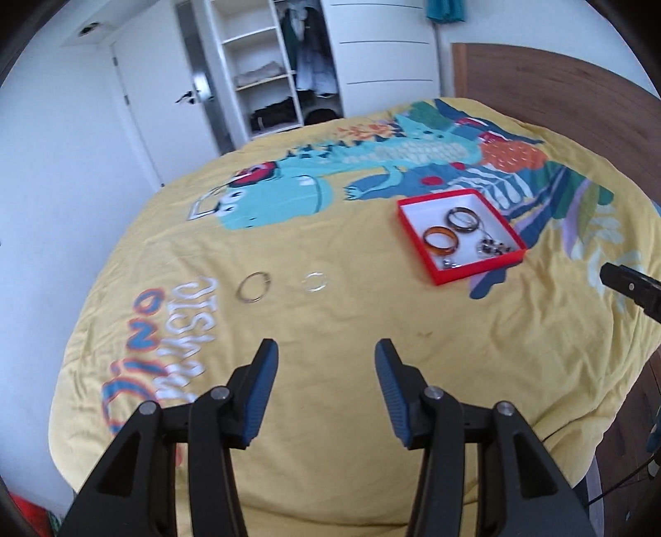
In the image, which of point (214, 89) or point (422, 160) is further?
point (214, 89)

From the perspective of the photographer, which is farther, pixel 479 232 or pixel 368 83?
pixel 368 83

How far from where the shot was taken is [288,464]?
243 millimetres

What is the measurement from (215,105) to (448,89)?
1736 millimetres

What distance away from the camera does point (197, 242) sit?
60.0cm

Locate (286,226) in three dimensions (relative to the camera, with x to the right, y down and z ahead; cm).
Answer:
(-9.2, -11.8, 56.7)

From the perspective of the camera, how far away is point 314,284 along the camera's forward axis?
443mm

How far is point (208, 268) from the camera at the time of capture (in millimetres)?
522

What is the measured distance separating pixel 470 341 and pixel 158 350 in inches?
20.46

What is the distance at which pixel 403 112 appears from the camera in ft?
3.395

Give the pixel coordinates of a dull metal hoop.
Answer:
(253, 288)

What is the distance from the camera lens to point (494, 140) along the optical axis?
2.166 ft

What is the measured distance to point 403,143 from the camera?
0.806 meters

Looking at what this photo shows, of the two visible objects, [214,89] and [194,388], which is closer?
[194,388]

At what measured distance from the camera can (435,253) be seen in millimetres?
437

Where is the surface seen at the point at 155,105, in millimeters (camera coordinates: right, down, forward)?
(-1393, -1401, 1339)

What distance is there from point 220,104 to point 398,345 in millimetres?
2059

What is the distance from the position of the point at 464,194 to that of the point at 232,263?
1.794 feet
